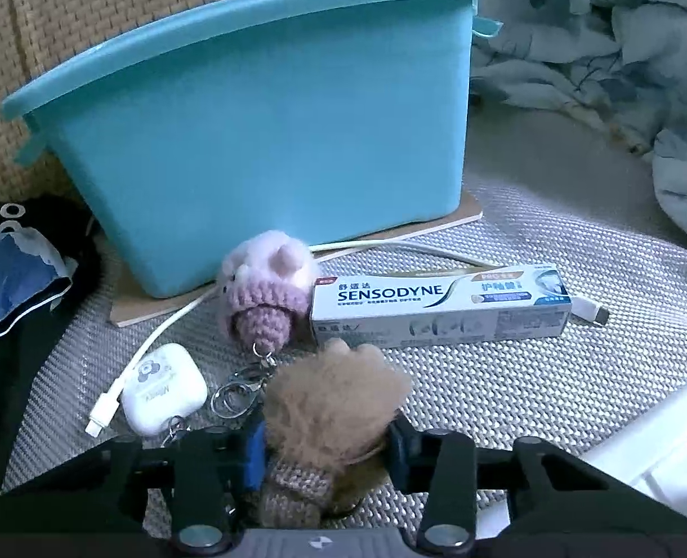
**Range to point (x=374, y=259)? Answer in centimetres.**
24.9

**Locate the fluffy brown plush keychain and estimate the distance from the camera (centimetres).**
(x=332, y=419), 12.4 centimetres

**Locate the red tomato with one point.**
no red tomato in view

